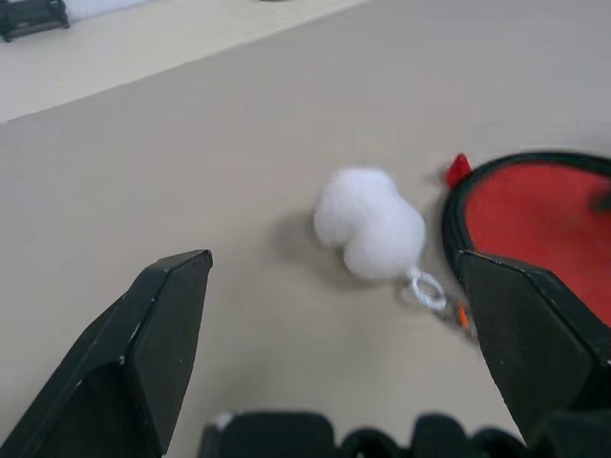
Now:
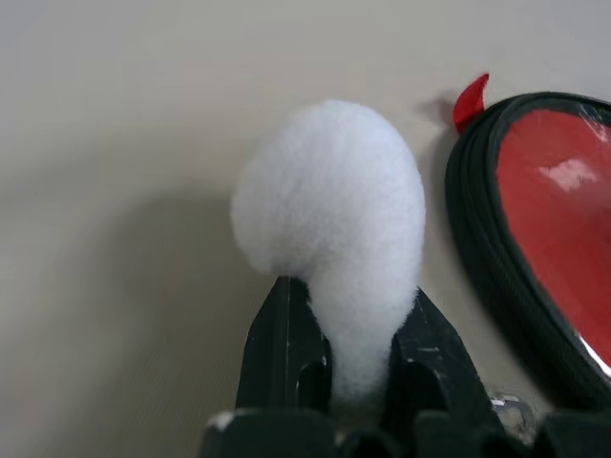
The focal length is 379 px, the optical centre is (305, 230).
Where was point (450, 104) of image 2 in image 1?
[448, 166]
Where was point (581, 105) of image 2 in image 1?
[548, 149]
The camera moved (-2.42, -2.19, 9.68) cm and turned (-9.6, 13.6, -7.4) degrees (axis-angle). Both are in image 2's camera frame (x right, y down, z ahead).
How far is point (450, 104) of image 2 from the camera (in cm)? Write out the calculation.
Same point in image 1: (448, 166)
Lens distortion: small
With the camera's turn undone = (448, 166) rotated by (9.6, -13.6, 7.4) degrees = (366, 117)
Disparity in x = 366 - 450 = -84 px
Pixels from centre = 366 - 305 = 61 px
Depth = (focal length * move right - pixels from centre * move ahead) / disparity = (379 * (-2.42) - 61 * 9.68) / (-84) = (-917.18 - 590.48) / (-84) = -1507.66 / (-84) = 17.9 cm
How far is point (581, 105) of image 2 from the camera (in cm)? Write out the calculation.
Same point in image 1: (548, 149)
Lens distortion: small
With the camera's turn undone = (548, 149) rotated by (9.6, -13.6, 7.4) degrees = (454, 118)
Disparity in x = 454 - 581 = -127 px
Pixels from centre = 454 - 305 = 149 px
Depth = (focal length * move right - pixels from centre * move ahead) / disparity = (379 * (-2.42) - 149 * 9.68) / (-127) = (-917.18 - 1442.32) / (-127) = -2359.5 / (-127) = 18.6 cm
